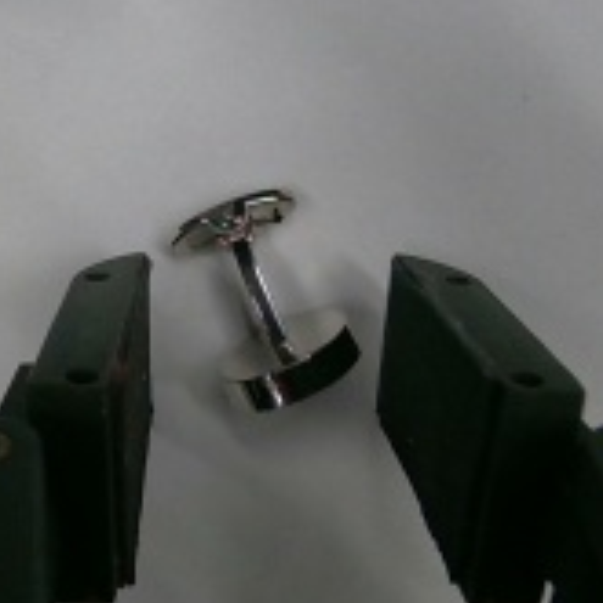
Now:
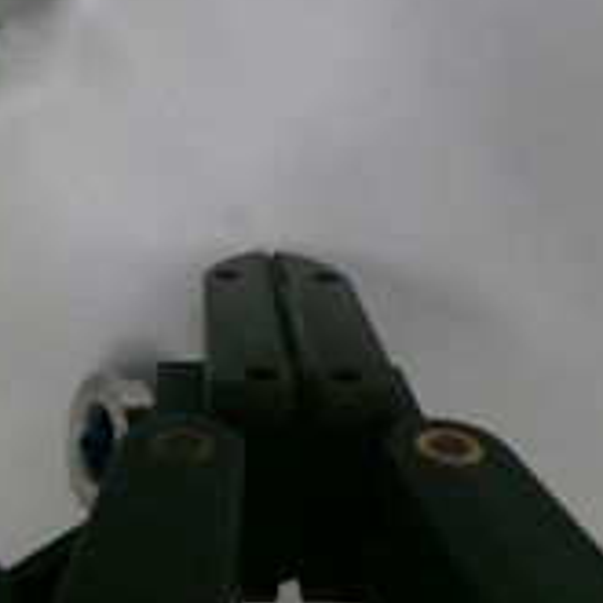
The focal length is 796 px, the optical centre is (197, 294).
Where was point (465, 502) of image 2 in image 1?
on the gripper
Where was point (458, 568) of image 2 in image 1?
on the gripper
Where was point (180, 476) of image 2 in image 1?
on the gripper
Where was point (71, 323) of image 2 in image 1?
out of view
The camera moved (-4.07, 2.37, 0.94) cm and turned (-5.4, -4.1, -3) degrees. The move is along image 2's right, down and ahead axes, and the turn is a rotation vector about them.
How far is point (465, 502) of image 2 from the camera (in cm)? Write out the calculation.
Same point in image 1: it moves with the camera, so can't triangulate
Depth: about 6.3 cm
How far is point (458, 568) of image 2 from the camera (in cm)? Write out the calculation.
Same point in image 1: it moves with the camera, so can't triangulate
Depth: about 5.7 cm
